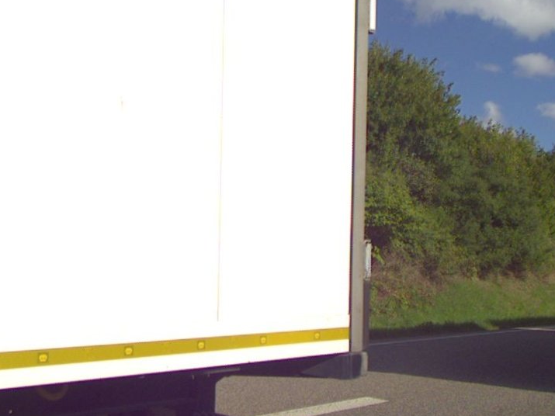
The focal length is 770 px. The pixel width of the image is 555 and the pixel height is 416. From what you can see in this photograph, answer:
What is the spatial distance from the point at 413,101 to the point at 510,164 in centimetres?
874

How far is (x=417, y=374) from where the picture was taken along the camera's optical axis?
34.5ft

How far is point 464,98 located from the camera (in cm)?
3487

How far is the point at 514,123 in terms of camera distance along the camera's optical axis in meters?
47.6

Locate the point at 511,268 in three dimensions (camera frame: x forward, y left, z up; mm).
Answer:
(33835, -9577, -2502)

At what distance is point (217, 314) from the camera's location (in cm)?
276

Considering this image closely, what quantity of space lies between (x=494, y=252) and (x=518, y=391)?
22.0 m

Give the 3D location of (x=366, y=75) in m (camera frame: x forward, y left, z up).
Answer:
(3.40, -0.36, 0.54)

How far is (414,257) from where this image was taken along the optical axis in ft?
91.2

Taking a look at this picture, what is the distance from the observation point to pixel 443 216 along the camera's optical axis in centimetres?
3198

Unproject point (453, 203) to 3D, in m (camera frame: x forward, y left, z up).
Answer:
(32.58, -6.95, 0.12)

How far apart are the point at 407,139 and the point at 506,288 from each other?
7.51 metres

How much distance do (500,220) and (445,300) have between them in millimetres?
8186

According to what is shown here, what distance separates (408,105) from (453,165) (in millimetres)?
3135

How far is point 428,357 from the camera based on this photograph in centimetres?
1259

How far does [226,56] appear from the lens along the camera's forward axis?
282 centimetres

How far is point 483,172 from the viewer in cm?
3636
